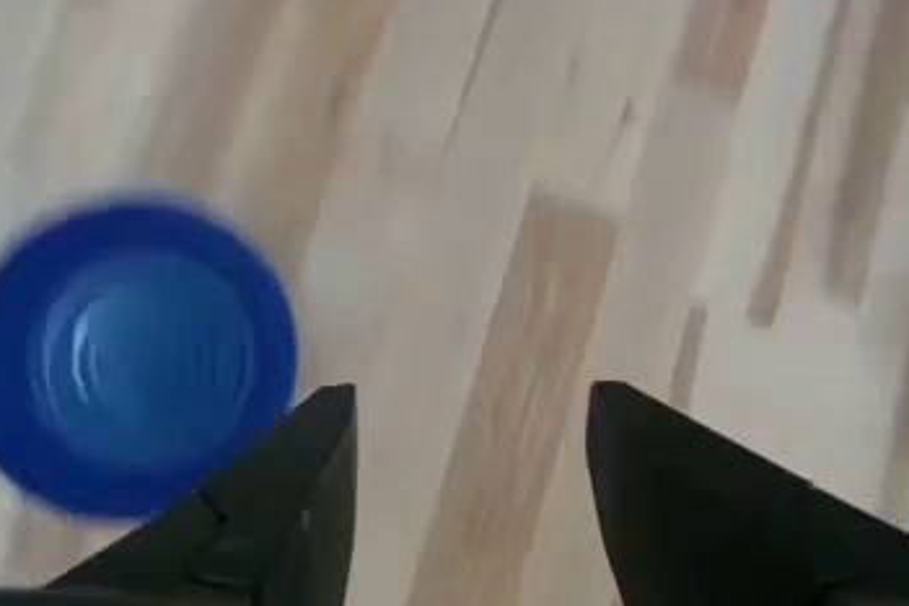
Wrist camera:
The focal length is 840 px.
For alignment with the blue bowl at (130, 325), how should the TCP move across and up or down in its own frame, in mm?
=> left 125 mm, down 81 mm
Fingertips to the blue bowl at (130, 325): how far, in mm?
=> 271 mm
